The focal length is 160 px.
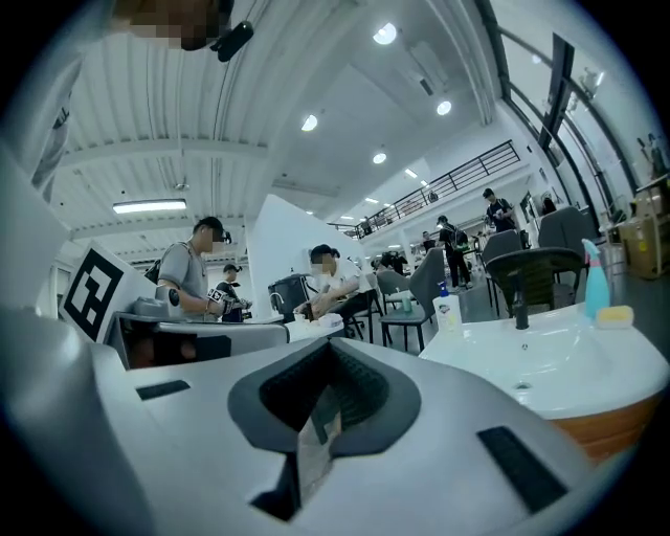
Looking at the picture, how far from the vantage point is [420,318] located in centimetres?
83.8

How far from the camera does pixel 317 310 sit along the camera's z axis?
1313mm

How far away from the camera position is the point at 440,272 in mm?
902

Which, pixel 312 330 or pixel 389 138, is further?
pixel 389 138

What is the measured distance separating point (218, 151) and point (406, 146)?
658.4 cm

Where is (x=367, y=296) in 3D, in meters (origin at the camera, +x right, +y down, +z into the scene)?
(0.344, 0.335, 1.474)

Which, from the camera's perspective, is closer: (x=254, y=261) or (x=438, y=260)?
(x=438, y=260)

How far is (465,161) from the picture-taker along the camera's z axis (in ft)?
13.11

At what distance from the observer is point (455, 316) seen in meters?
0.44

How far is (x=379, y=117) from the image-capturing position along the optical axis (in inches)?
155.75

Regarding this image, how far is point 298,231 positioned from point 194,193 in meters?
2.74

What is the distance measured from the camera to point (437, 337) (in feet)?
1.55

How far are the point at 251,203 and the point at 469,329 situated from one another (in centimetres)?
301.1

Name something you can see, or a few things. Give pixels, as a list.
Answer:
- sink (544, 351)

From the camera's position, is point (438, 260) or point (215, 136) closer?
point (438, 260)

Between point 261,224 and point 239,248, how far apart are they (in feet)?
5.18

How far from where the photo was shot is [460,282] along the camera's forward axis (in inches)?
114.16

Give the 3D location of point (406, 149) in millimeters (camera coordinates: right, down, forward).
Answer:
(2959, -4477, 5135)
